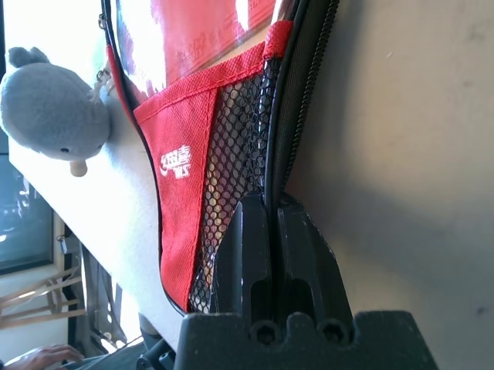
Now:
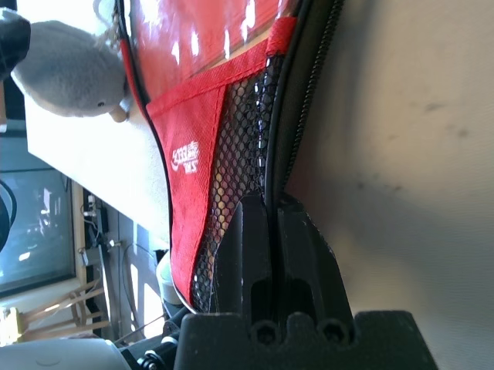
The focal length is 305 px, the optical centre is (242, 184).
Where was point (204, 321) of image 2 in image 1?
on the gripper
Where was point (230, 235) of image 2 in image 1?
on the gripper
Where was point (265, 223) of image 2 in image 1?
on the gripper
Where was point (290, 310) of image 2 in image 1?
on the gripper
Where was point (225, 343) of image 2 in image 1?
on the gripper
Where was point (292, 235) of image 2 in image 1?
on the gripper
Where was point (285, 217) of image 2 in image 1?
on the gripper
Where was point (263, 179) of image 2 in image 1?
on the gripper
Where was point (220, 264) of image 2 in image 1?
on the gripper
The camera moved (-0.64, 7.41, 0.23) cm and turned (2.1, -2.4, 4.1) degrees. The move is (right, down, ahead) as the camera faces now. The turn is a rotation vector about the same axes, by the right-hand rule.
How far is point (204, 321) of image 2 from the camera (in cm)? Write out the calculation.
Same point in image 1: it moves with the camera, so can't triangulate
Depth by eye ≈ 6.0 cm
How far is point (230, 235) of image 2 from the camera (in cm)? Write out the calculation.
Same point in image 1: it moves with the camera, so can't triangulate
Depth by eye ≈ 9.8 cm
